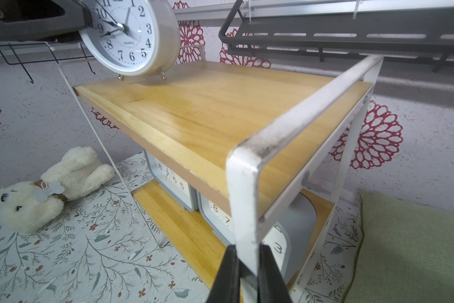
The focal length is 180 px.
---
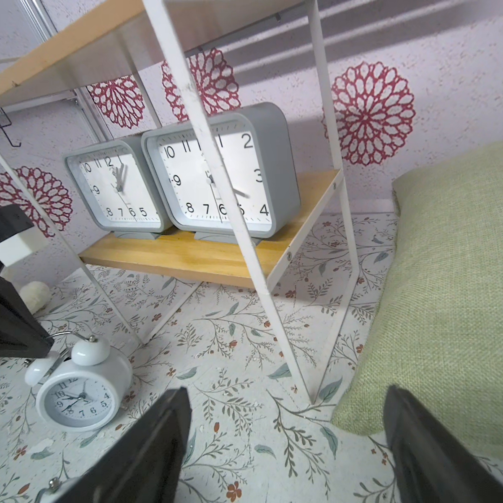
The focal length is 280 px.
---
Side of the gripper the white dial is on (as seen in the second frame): left
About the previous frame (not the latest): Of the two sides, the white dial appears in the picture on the left.
